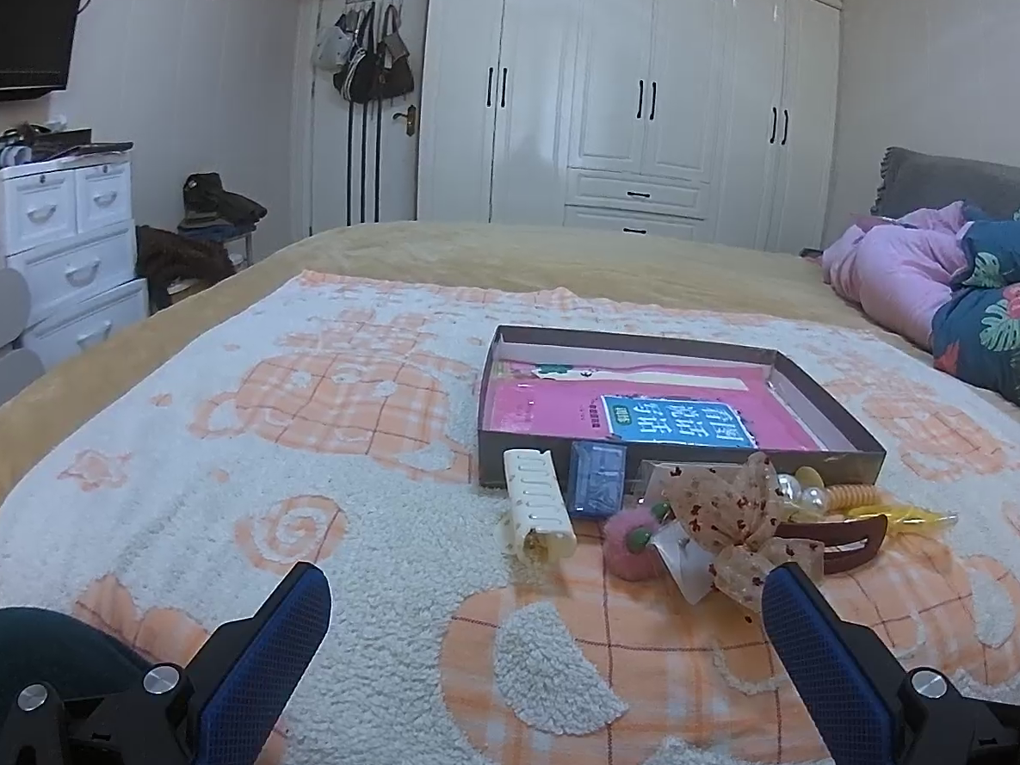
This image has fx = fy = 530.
(1) A mislabeled point sits on the pink book although it was supposed to mark the sheer spotted bow. Is the mistake an offset to the right or left?
Solution: left
(2) If the photo were rotated a quarter turn counterclockwise, would the sheer spotted bow end up nearer the bottom or top?
Solution: top
(3) Which half of the frame is the worse place to drop a tool that must not touch the part of the shallow open box at x=829, y=410, left or right?
Solution: right
